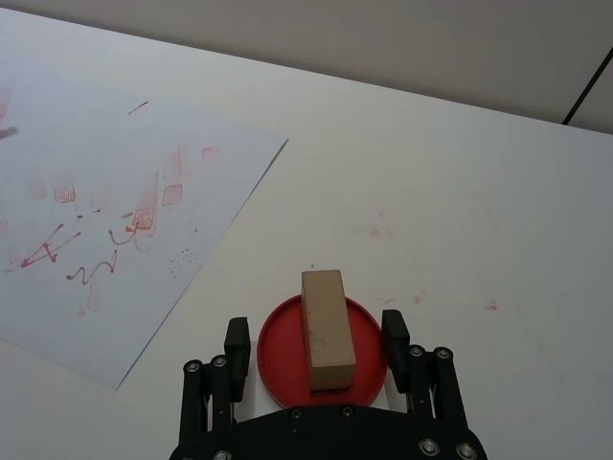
The distance between the lens and the spot at pixel [530, 133] is 32.5 cm.
The depth of the spot at pixel [73, 429] is 17.0 cm.
As far as I can tell, the spot at pixel [518, 337] is 21.0 cm from the camera.
The straight-line distance between the spot at pixel [67, 298] and the spot at pixel [345, 140] is 22.6 cm.
The depth of the spot at pixel [345, 140] is 31.2 cm.
